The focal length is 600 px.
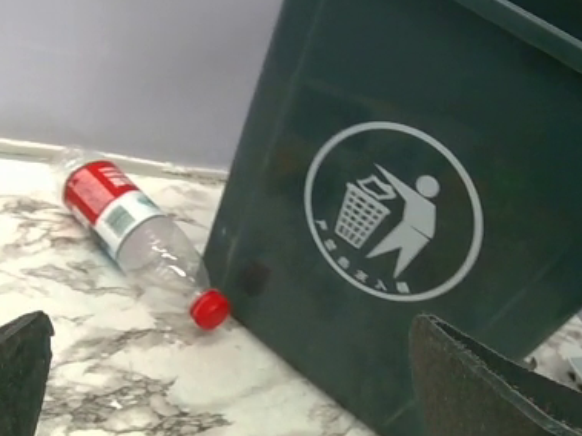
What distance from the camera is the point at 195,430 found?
45.0 cm

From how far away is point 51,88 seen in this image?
63.6cm

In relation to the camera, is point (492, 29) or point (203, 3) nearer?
point (492, 29)

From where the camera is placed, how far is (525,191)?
1.208 ft

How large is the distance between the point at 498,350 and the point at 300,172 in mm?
189

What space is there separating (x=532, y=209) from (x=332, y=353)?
0.688 ft

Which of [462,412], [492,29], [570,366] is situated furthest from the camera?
[570,366]

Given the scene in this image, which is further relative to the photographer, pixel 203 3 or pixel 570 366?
pixel 570 366

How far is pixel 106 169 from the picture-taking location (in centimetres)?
56.2

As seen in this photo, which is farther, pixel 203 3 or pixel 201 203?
pixel 201 203

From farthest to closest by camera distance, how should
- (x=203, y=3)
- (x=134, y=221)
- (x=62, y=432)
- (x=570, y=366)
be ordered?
(x=570, y=366), (x=203, y=3), (x=134, y=221), (x=62, y=432)

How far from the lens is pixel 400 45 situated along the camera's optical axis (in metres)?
0.38

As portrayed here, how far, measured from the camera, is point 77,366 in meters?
0.45

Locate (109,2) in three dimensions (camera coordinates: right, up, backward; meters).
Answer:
(-0.181, 0.215, -0.602)

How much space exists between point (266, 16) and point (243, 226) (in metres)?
0.28

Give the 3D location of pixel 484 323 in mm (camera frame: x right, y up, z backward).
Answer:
(132, -72, -416)

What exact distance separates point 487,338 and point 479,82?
175 mm

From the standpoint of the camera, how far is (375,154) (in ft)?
1.35

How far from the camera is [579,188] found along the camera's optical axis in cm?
35.2

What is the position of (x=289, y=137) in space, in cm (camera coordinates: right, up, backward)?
(-0.2, 5.9, -44.7)

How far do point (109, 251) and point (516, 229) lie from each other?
0.34 m

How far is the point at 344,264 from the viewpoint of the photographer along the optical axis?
459 millimetres

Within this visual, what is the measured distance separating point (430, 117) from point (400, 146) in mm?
29
